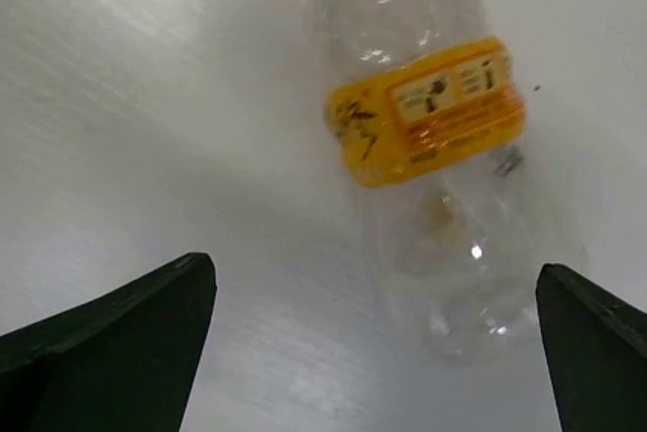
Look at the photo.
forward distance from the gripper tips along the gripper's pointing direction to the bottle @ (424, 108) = 3.5 centimetres.
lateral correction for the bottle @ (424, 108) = Right 1.3 centimetres.
